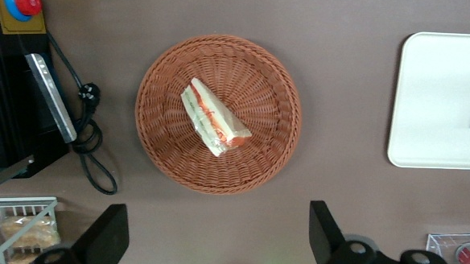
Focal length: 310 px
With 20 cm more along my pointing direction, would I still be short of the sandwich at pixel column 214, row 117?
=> yes
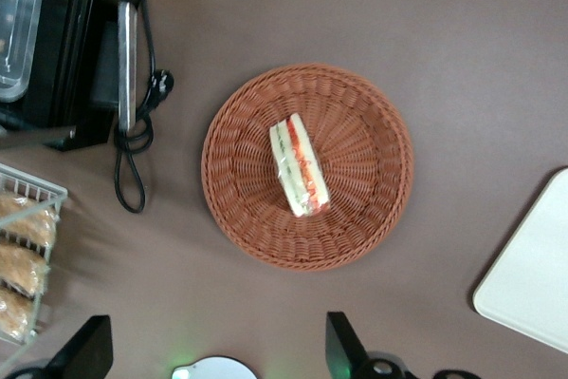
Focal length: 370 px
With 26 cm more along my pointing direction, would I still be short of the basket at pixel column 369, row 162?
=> yes
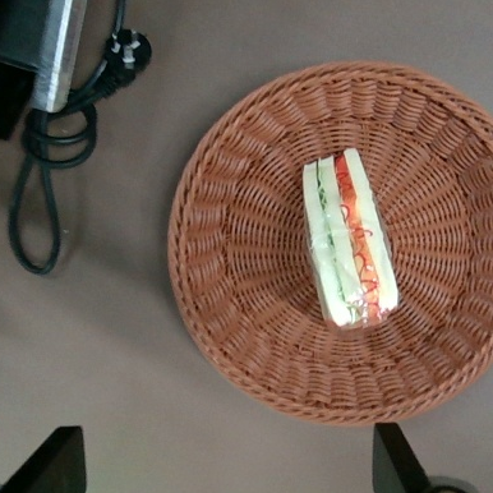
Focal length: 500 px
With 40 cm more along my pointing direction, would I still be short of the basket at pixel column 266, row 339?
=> no
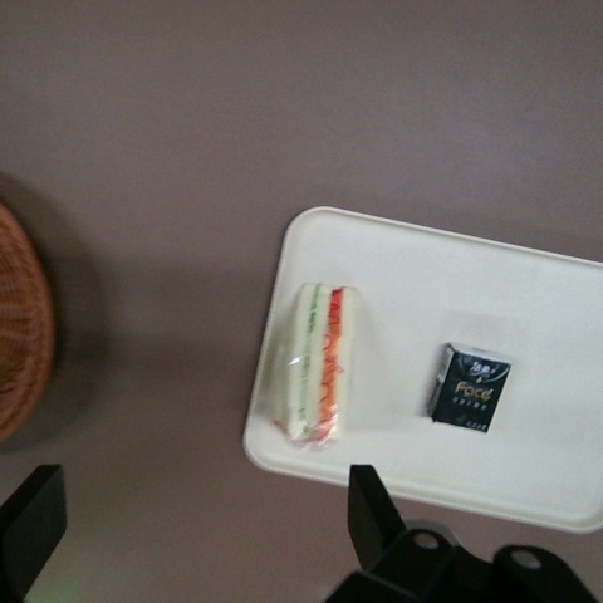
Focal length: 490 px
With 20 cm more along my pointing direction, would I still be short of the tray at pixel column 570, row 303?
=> yes
